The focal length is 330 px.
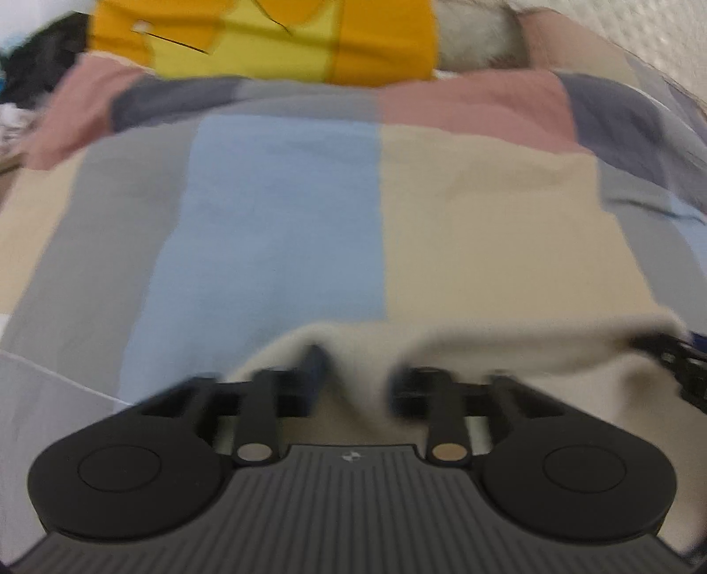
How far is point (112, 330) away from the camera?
0.137m

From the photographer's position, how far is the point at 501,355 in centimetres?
13.7

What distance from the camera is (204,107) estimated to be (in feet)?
0.723

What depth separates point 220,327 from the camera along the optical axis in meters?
0.144

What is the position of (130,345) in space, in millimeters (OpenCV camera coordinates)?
(-111, 34, 134)

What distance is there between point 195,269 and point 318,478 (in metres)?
0.137

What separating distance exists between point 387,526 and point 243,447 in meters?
0.035

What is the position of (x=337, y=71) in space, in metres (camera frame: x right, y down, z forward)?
(-0.019, -0.242, 0.332)

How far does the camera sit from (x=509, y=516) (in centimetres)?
4.2

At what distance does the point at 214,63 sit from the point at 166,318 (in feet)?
1.083

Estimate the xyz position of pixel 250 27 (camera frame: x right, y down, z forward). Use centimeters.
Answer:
(-12.8, -31.0, 30.6)

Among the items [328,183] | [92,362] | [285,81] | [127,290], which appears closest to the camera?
[92,362]

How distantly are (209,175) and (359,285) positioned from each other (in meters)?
0.121

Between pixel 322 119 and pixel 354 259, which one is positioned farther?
pixel 322 119

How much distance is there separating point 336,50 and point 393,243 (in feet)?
0.971

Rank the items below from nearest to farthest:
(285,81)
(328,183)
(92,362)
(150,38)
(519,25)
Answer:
(92,362), (328,183), (285,81), (150,38), (519,25)

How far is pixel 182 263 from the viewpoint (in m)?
0.161

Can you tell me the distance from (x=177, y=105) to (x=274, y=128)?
0.100m

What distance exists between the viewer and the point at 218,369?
0.439 feet

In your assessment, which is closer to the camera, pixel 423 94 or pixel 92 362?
pixel 92 362

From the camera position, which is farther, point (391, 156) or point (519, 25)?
point (519, 25)

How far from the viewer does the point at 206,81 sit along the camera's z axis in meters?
0.238

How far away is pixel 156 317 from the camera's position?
143 mm
